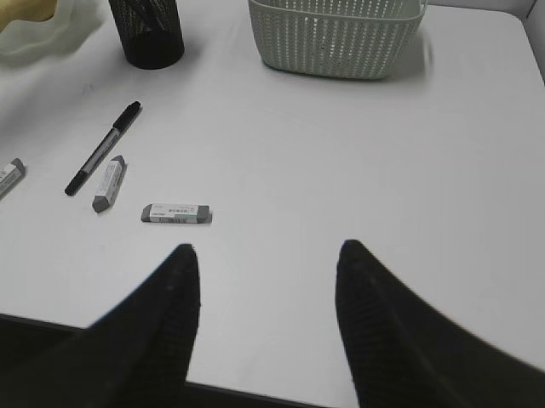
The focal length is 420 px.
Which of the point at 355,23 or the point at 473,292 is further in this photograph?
the point at 355,23

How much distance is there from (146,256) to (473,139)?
1.142 ft

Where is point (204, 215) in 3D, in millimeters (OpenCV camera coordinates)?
(-63, 24, 378)

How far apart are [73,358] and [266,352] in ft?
0.87

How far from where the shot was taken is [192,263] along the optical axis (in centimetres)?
10.7

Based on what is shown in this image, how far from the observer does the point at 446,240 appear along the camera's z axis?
0.37 metres

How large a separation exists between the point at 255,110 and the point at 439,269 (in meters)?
0.26

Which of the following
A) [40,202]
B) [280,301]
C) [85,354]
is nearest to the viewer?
[85,354]

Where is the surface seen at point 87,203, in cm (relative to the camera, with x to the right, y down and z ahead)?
(-17.6, 1.4, 39.5)

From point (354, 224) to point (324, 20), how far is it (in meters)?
0.22

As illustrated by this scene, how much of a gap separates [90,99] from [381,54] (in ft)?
1.09

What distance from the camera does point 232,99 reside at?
48.2cm

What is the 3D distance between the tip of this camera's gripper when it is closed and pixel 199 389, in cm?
22.4

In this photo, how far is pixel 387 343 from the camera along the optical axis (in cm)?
7.9

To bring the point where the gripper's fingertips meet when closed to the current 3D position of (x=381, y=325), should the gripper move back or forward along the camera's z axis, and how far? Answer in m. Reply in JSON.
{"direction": "back", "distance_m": 0.037}

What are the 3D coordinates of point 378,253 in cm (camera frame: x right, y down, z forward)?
(9.0, 5.6, 36.2)

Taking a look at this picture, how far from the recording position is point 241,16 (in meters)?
0.58

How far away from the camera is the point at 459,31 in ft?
1.84

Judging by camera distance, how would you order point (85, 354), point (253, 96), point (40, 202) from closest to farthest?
point (85, 354) → point (40, 202) → point (253, 96)

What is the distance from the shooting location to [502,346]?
315mm

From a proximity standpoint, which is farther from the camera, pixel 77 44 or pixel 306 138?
pixel 77 44

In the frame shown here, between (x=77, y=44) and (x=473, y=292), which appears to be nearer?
(x=473, y=292)

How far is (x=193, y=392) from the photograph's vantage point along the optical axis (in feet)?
1.00

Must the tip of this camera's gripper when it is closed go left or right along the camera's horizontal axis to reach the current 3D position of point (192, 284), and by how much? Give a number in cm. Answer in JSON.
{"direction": "left", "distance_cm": 2.0}

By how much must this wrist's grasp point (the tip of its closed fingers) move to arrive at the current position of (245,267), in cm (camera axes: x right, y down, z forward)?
(-2.3, 4.2, 23.4)

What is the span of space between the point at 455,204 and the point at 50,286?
1.188 ft

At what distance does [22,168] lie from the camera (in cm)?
42.0
